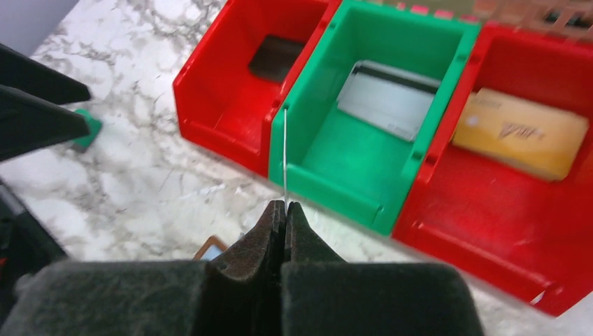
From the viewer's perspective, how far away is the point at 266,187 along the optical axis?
0.323m

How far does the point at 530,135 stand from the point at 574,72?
0.055 meters

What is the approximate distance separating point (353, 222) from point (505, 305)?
13.6 centimetres

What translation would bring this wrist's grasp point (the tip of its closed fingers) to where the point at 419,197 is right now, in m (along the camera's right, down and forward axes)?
(0.091, 0.000, 0.065)

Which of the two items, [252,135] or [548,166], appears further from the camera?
[252,135]

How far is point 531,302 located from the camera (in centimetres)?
20.4

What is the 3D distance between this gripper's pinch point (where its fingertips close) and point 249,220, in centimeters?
17.6

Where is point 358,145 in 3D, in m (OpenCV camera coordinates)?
(0.061, -0.024, 0.310)

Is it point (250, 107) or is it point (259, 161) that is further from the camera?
point (250, 107)

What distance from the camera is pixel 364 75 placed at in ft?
1.075

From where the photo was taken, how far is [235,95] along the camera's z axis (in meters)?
0.362

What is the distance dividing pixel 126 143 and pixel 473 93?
0.405 meters

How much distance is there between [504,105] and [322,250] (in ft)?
0.891

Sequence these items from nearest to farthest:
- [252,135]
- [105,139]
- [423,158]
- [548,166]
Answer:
[423,158] → [548,166] → [252,135] → [105,139]

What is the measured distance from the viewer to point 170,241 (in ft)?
1.085

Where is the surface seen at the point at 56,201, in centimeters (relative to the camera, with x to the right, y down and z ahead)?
(-31.5, 4.2, 39.1)

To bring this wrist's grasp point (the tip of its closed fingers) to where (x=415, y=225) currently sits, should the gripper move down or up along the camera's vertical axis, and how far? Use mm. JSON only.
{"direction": "down", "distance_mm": 23}

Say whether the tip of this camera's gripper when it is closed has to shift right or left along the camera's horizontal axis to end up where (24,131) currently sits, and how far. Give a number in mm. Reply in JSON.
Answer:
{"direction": "left", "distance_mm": 156}

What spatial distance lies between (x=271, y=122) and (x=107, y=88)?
321 mm

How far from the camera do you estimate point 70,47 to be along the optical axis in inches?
19.31

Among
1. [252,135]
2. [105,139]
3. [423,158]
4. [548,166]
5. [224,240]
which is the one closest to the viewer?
[423,158]

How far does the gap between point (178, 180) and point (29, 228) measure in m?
0.214

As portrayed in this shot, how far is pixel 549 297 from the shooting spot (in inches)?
7.69

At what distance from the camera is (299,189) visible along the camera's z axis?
0.905ft

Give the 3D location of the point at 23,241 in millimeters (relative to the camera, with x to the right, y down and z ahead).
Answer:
(-345, 90, 376)

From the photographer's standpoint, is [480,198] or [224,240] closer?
[480,198]

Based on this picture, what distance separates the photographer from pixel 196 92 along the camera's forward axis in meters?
0.317
